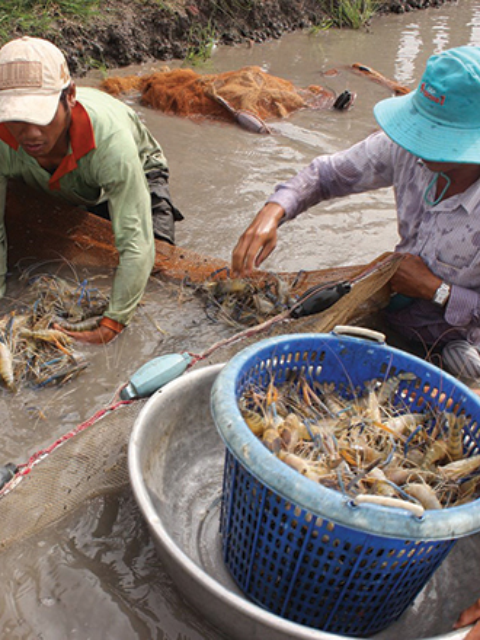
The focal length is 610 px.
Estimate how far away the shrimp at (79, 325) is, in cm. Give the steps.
Edge pixels: (51, 326), (100, 320)
Real span: about 30.4 cm
Span in pixels = sqrt((100 - 51)^2 + (326 - 320)^2) = 49 px
Depth = focal length * real span / span in pixels = 610 * 30.4 / 49 = 378.4 cm
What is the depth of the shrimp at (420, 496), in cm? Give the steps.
Edge pixels: (410, 483), (440, 509)
Real span: about 12.2 cm
Span in pixels = sqrt((440 - 410)^2 + (509 - 483)^2) = 40 px
Depth = focal length * real span / span in pixels = 610 * 12.2 / 40 = 186.1 cm
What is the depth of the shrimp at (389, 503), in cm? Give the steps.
Edge pixels: (355, 497), (424, 511)
Real span: about 18.0 cm
Span in pixels = sqrt((424 - 355)^2 + (511 - 497)^2) = 70 px
Depth = focal length * real span / span in pixels = 610 * 18.0 / 70 = 156.9 cm
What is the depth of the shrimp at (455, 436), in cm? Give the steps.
Edge pixels: (451, 413), (452, 461)
Real span: about 16.4 cm
Span in pixels = sqrt((452 - 451)^2 + (461 - 413)^2) = 48 px
Depth = focal length * real span / span in pixels = 610 * 16.4 / 48 = 208.4 cm
